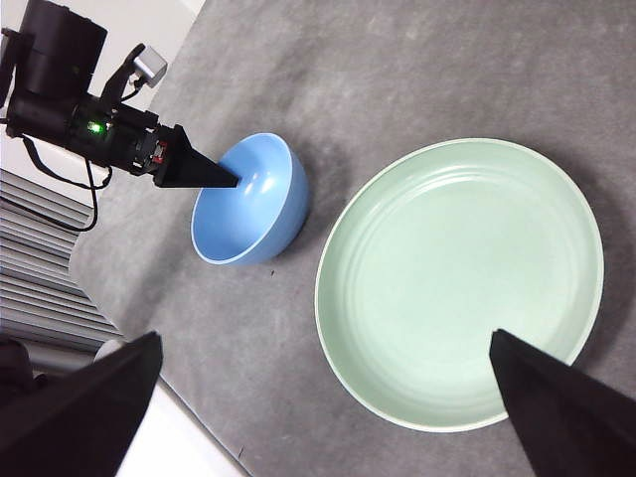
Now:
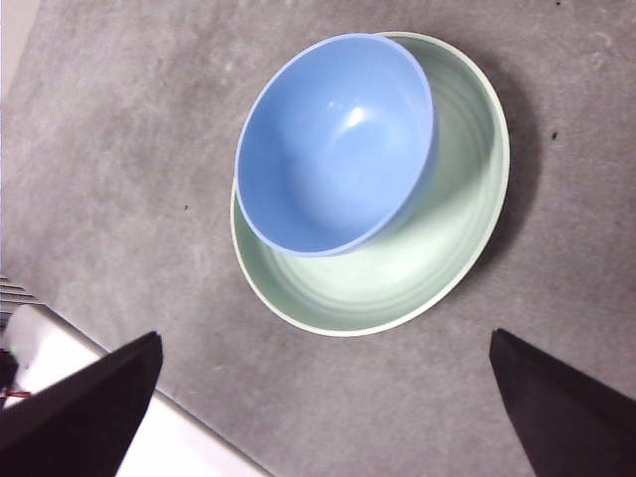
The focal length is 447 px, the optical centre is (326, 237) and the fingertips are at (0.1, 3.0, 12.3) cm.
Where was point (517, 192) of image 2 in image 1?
[610, 311]
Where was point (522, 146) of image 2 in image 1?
[617, 264]
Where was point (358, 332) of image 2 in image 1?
[431, 428]
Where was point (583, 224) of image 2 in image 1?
out of view
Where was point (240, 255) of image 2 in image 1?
[321, 329]
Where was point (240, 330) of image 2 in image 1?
[311, 403]
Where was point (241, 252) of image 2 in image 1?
[322, 326]
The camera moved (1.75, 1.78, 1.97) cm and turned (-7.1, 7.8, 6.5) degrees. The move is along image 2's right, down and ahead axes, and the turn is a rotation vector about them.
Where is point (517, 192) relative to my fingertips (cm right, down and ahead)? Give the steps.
Same point in image 1: (610, 311)
Lens distortion: small
Without the rotation = (610, 311) rotated by (7.1, -7.8, -6.5) degrees = (532, 225)
Parallax in y = 225 - 192 = 33 px
Pixels from centre = 225 - 237 = -12 px
Depth = (focal length * move down - pixels from centre * move ahead) / parallax = (447 * 1.78 - (-12) * 1.97) / 33 = (795.66 - (-23.64)) / 33 = 819.3 / 33 = 24.8 cm
Right of the camera = (x - centre x) * depth / focal length = (517 - 326) * 24.8 / 447 = 10.6 cm
Down from the camera = (y - centre y) * depth / focal length = (192 - 237) * 24.8 / 447 = -2.5 cm
Offset = (right, down, depth) - fingertips = (10.6, -2.5, 24.8) - (0.1, 3.0, 12.3) = (10.5, -5.5, 12.5) cm
Between the fingers? no
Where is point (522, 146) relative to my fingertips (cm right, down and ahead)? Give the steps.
Same point in image 1: (617, 264)
Lens distortion: small
Without the rotation = (617, 264) rotated by (7.1, -7.8, -6.5) degrees = (536, 181)
Parallax in y = 181 - 146 = 35 px
Pixels from centre = 181 - 237 = -56 px
Depth = (focal length * move down - pixels from centre * move ahead) / parallax = (447 * 1.78 - (-56) * 1.97) / 35 = (795.66 - (-110.32)) / 35 = 905.98 / 35 = 25.9 cm
Right of the camera = (x - centre x) * depth / focal length = (522 - 326) * 25.9 / 447 = 11.4 cm
Down from the camera = (y - centre y) * depth / focal length = (146 - 237) * 25.9 / 447 = -5.3 cm
Offset = (right, down, depth) - fingertips = (11.4, -5.3, 25.9) - (0.1, 3.0, 12.3) = (11.3, -8.3, 13.6) cm
Between the fingers? no
